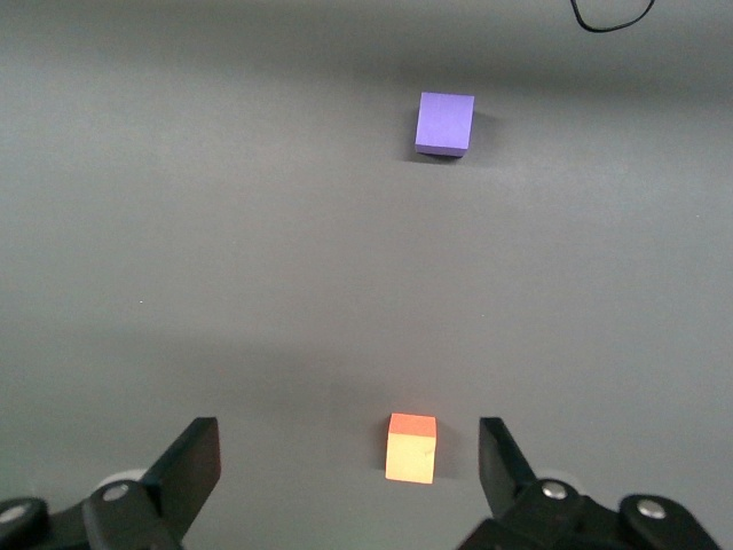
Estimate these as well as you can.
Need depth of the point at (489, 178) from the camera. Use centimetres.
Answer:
56.9 centimetres
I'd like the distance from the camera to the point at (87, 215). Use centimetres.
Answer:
64.4 centimetres
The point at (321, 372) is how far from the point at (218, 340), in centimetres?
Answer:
15.7 centimetres
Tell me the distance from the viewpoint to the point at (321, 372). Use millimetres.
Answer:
625 millimetres
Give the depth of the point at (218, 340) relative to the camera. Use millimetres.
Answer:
639 millimetres
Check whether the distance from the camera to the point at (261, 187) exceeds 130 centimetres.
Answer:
no
